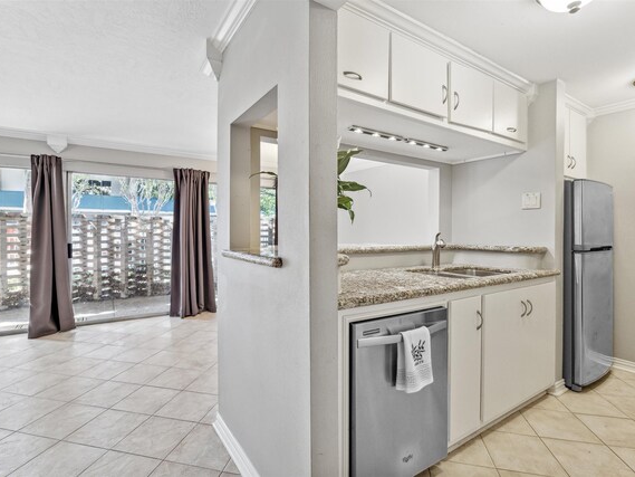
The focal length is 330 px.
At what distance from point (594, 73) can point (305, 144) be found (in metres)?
2.44

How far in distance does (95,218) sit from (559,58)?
5141mm

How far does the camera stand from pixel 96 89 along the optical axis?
2570 mm

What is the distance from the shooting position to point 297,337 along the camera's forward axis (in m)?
1.18

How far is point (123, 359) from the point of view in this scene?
3.08 m

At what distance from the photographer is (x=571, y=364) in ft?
8.18

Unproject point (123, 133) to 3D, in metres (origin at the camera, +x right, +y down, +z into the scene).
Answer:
(-2.30, -1.24, 3.83)

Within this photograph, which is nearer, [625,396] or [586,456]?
[586,456]

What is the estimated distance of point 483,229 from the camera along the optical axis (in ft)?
9.28

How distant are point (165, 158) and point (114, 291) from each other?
1987 millimetres

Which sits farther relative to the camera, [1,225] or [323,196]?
[1,225]

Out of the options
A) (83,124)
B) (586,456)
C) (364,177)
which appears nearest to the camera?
(586,456)

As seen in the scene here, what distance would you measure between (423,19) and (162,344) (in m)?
3.61

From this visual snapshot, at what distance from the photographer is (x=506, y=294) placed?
1975mm

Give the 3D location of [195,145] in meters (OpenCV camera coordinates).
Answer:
(-1.66, -1.26, 4.47)

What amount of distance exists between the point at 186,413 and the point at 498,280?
2.10 metres

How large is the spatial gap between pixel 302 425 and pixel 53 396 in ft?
7.49

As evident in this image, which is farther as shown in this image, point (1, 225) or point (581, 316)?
point (1, 225)

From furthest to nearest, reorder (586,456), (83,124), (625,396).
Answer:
1. (83,124)
2. (625,396)
3. (586,456)

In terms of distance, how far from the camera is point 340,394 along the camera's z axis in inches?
49.2

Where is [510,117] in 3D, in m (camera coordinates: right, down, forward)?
(1.36, -0.85, 2.40)

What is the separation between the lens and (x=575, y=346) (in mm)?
2475

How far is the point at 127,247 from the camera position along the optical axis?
4603 millimetres
